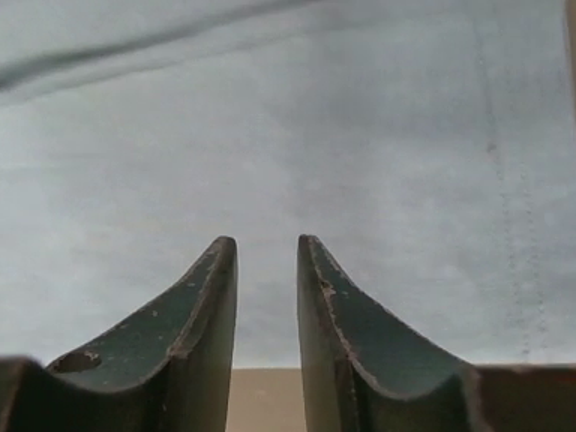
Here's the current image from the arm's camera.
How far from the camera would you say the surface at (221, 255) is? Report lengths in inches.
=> about 4.9 inches
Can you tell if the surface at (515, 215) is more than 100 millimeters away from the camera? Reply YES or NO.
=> YES
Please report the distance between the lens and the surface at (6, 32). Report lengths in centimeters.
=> about 19.5 centimeters
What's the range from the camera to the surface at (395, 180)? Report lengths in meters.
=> about 0.184 meters
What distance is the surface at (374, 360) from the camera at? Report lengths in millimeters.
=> about 77 millimeters
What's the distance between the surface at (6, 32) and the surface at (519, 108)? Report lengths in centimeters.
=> about 16.8 centimeters
